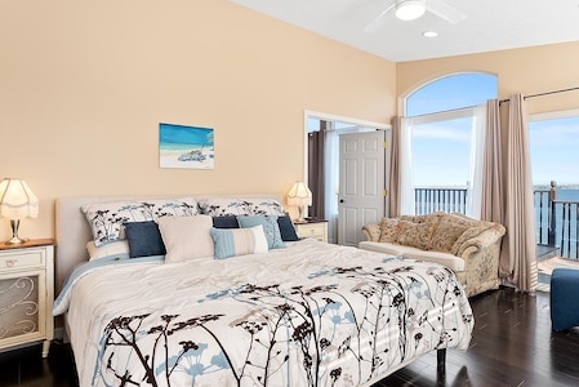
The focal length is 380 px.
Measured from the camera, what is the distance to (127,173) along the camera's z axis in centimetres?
357

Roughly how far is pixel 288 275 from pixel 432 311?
963 mm

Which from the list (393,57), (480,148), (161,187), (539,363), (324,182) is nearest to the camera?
(539,363)

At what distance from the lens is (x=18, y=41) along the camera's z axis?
3.14 metres

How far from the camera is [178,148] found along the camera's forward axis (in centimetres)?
381

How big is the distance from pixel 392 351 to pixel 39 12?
3.57 meters

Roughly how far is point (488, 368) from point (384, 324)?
40.1 inches

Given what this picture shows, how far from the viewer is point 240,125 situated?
4.24m

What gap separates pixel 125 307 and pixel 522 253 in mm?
4216

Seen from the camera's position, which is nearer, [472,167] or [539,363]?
[539,363]

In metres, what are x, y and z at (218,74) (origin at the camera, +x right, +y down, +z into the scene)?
(-0.71, -1.22, 4.08)

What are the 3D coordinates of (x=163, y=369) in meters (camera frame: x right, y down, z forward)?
(-0.44, 0.63, 1.38)

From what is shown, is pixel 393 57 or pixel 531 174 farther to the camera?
pixel 393 57

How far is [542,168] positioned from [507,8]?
77.5 inches

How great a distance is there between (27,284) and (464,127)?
502 centimetres

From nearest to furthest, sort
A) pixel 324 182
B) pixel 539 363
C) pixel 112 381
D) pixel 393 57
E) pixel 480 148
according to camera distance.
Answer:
pixel 112 381 < pixel 539 363 < pixel 480 148 < pixel 393 57 < pixel 324 182

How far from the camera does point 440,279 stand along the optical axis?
2415 mm

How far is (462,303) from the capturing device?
249cm

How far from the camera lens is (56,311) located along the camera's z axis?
2.72 metres

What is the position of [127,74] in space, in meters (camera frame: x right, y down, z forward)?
(-1.40, -1.04, 3.56)

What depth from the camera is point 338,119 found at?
5096 mm

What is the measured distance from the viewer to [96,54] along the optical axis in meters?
3.42

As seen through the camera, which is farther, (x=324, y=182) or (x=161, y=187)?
(x=324, y=182)
